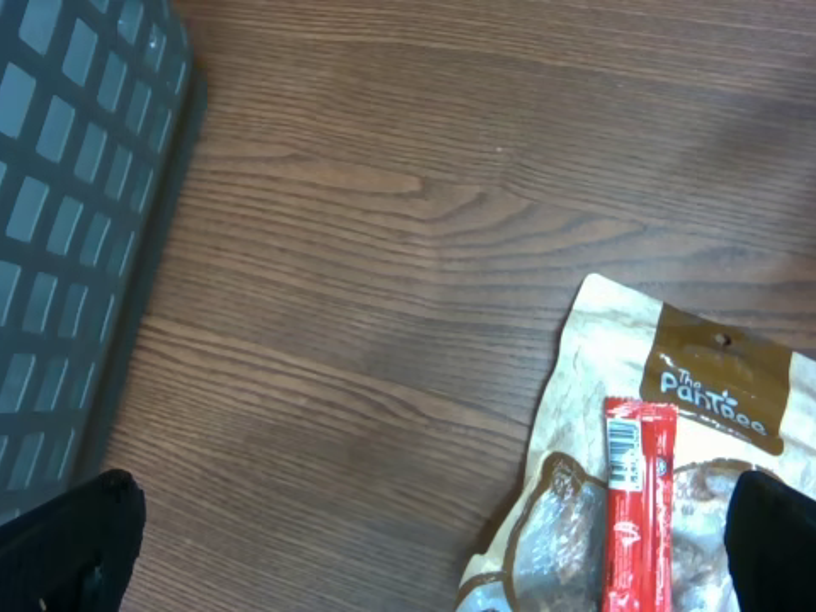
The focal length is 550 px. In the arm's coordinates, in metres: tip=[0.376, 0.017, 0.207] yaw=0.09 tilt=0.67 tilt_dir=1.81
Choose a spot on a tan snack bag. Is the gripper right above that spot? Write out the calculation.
Tan snack bag: at (774, 410)
Going straight down, the gripper lands at: (472, 449)
Gap right in the image ~ 0.150 m
Gap up in the image ~ 0.021 m
Image right, in the arm's axes = (cos(yaw), sin(yaw)) = (cos(0.09), sin(0.09)) = (0.996, 0.090)
Image up, in the arm's axes = (-sin(yaw), cos(yaw)) = (-0.090, 0.996)
Move = gap right * image right + gap up * image up = 0.150 * (0.996, 0.090) + 0.021 * (-0.090, 0.996) = (0.148, 0.034) m
Goal = tip + move = (0.376, 0.017) + (0.148, 0.034) = (0.524, 0.051) m
Distance to move = sqrt(0.148**2 + 0.034**2) = 0.152 m
Lined up (within 0.02 m)? 0.152 >= 0.02, so no
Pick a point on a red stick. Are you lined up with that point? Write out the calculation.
Red stick: at (641, 424)
Going straight down, the gripper lands at: (472, 449)
Gap right in the image ~ 0.082 m
Gap up in the image ~ 0.014 m
Image right, in the arm's axes = (cos(yaw), sin(yaw)) = (cos(0.09), sin(0.09)) = (0.996, 0.090)
Image up, in the arm's axes = (-sin(yaw), cos(yaw)) = (-0.090, 0.996)
Move = gap right * image right + gap up * image up = 0.082 * (0.996, 0.090) + 0.014 * (-0.090, 0.996) = (0.080, 0.021) m
Goal = tip + move = (0.376, 0.017) + (0.080, 0.021) = (0.456, 0.038) m
Distance to move = sqrt(0.080**2 + 0.021**2) = 0.083 m
Lined up (within 0.02 m)? 0.083 >= 0.02, so no
